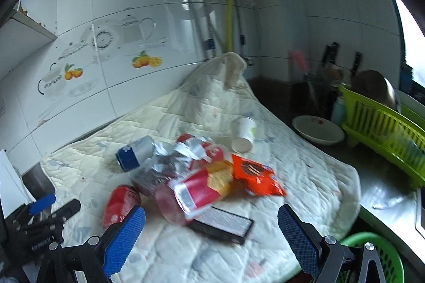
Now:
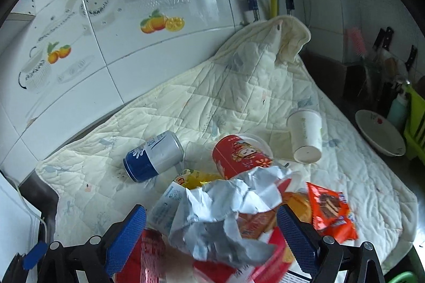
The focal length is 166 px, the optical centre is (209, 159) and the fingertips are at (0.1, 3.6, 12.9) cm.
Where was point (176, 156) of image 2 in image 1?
[152, 150]
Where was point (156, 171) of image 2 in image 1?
[138, 162]
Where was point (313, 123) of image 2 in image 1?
[246, 124]
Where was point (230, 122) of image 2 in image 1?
[191, 131]
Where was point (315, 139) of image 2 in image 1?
[245, 134]
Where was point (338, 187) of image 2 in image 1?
[269, 165]
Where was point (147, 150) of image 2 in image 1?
[133, 146]
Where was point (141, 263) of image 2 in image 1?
[123, 201]
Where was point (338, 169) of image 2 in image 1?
[270, 155]
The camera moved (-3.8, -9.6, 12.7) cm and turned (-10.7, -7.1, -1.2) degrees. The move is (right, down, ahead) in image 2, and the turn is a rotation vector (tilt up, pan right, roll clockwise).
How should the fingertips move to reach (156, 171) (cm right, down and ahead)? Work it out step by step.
Same point in image 1: (138, 162)
Lens distortion: small
Corrected for the turn = (138, 162) rotated by (10.7, 7.1, 1.2) degrees = (161, 130)
Parallax in y = 130 − 171 = -41 px
Pixels from centre = 130 − 159 = -29 px
Depth = (focal length × move down − pixels from centre × move ahead) / parallax = (166 × (-9.6) − (-29) × 12.7) / (-41) = (-1593.6 − (-368.3)) / (-41) = -1225.3 / (-41) = 29.9 cm
Right of the camera ≈ -9.9 cm
Down from the camera ≈ 2.2 cm
From the fingertips = (right, down, depth) − fingertips = (-9.9, 2.2, 29.9) − (0.1, 3.6, 12.9) = (-10.0, -1.4, 17.0) cm
Between the fingers? no
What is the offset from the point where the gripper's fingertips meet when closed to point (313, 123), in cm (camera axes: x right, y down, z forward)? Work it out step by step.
Same point in image 1: (246, 124)
Lens distortion: too large to triangulate
Estimated depth ≈ 24.4 cm
Right of the camera ≈ 18.2 cm
Down from the camera ≈ -6.3 cm
From the fingertips = (right, down, depth) − fingertips = (18.2, -6.3, 24.4) − (0.1, 3.6, 12.9) = (18.1, -9.9, 11.5) cm
Between the fingers? no
